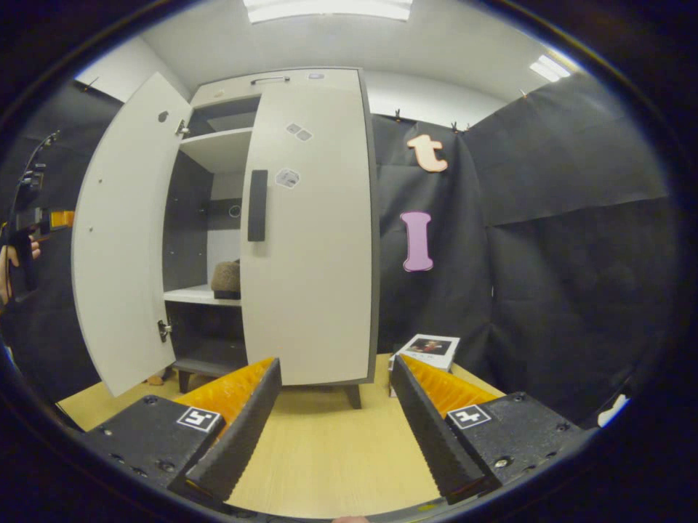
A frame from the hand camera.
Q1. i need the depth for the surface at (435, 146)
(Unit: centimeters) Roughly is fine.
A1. Roughly 106 cm.

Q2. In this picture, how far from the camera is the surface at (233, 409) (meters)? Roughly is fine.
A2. Roughly 0.08 m from the viewpoint.

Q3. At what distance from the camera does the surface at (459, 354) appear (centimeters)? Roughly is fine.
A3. Approximately 105 cm.

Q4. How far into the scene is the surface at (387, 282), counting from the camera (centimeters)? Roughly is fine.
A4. Its depth is about 102 cm.

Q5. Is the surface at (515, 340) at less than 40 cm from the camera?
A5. no

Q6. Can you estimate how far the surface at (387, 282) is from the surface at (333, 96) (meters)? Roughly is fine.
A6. Estimated: 0.84 m.

